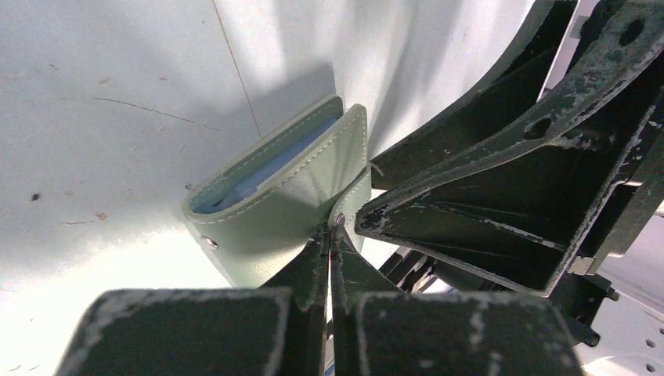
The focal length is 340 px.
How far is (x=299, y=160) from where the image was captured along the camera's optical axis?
4.78 inches

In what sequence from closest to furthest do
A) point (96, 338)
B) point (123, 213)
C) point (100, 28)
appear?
point (96, 338) → point (100, 28) → point (123, 213)

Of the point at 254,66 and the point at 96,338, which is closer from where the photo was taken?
the point at 96,338

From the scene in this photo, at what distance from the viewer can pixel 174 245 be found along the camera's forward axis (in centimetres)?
11.6

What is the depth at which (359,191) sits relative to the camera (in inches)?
6.21

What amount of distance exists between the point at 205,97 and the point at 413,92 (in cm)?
12.8

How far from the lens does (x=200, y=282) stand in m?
0.13

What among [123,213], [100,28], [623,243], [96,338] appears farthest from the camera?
[623,243]

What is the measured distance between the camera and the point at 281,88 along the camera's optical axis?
0.12 meters

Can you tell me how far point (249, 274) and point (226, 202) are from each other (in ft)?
0.11

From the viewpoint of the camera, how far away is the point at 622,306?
0.29 meters

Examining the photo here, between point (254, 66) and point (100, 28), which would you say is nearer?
point (100, 28)

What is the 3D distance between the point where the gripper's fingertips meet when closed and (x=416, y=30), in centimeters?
10.6

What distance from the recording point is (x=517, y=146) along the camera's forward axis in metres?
0.11

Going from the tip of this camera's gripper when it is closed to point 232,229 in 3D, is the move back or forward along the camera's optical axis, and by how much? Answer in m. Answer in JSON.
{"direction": "back", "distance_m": 0.038}

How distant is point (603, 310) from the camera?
0.941ft

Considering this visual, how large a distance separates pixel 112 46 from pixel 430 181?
0.345 feet

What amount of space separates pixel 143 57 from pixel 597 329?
0.36 meters

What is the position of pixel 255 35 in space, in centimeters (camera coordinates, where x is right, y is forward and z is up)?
(-2.4, 10.1, 4.6)

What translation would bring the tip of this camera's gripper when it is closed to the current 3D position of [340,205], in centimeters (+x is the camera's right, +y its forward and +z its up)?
(0.4, -0.2, 1.2)

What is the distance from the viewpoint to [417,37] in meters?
0.17

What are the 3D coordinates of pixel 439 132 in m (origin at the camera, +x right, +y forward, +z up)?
(0.052, 0.165, 0.027)

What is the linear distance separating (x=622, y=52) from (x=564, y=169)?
0.04 meters

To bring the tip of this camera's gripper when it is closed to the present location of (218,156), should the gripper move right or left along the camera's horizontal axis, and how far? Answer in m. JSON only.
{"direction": "left", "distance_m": 0.037}

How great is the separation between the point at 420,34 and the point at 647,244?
58.5 cm

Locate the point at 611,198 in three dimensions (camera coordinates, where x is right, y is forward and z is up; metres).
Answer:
(0.100, 0.120, -0.004)

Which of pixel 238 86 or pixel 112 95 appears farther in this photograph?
pixel 238 86
